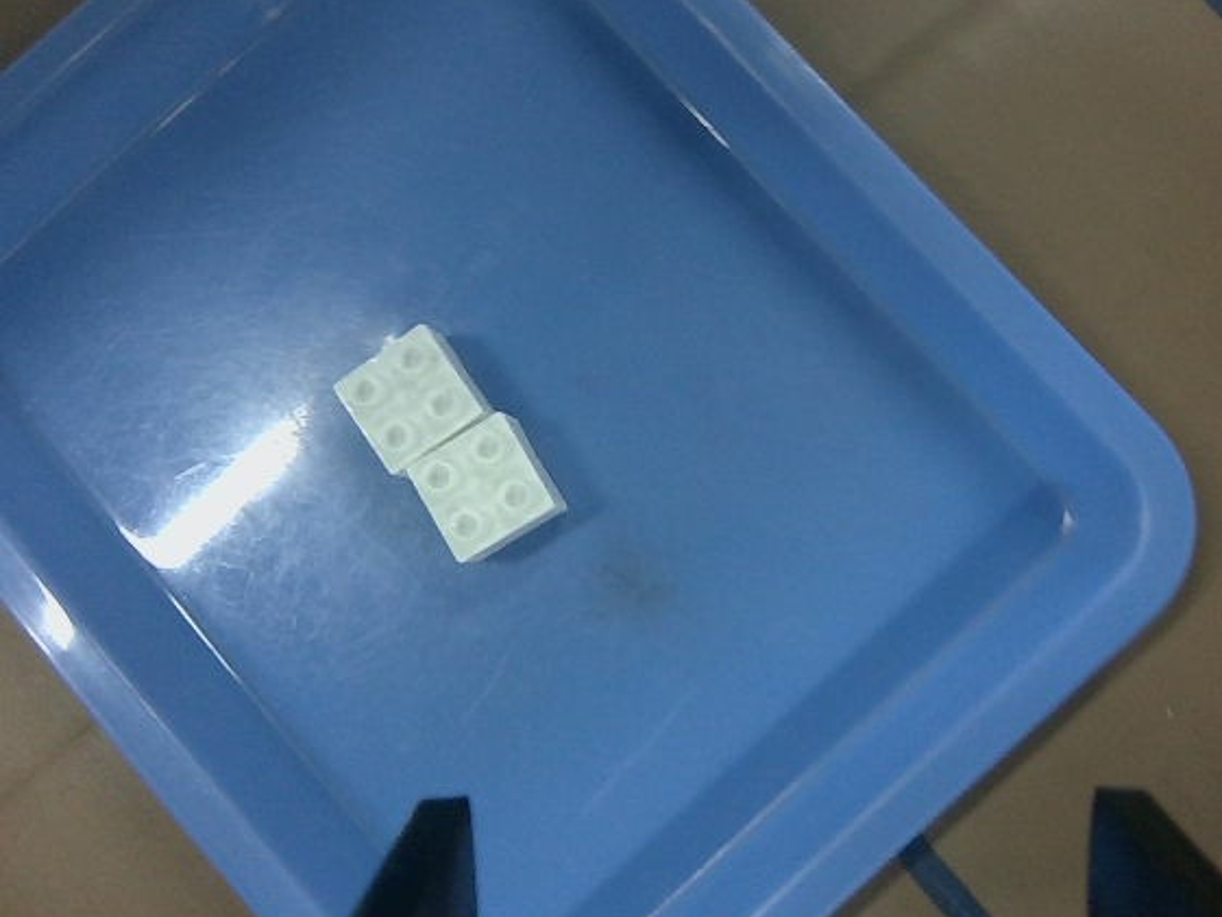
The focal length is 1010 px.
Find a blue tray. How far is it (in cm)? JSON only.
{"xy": [874, 517], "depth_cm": 30.1}
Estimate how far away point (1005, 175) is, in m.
0.311
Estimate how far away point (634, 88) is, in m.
0.316
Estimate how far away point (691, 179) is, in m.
0.313
